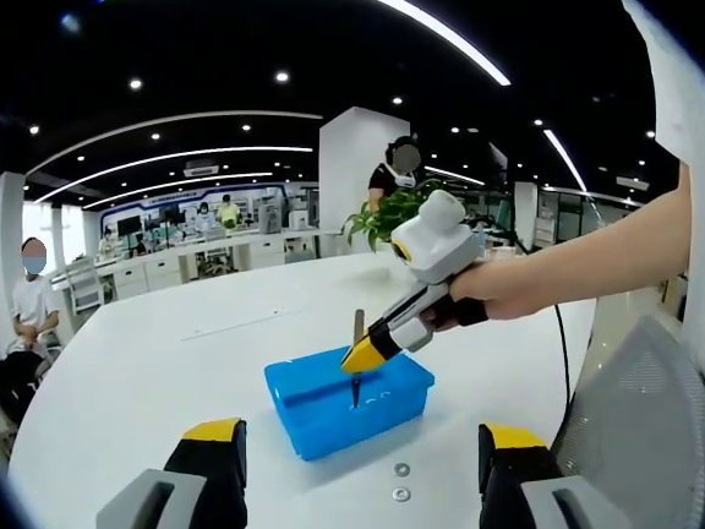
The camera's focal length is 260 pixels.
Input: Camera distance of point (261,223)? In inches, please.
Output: 125.2
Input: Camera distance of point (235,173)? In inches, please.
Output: 189.3
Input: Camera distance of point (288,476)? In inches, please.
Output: 6.9
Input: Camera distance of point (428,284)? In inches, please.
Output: 10.3
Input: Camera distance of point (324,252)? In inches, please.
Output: 142.0
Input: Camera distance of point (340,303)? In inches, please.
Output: 25.6
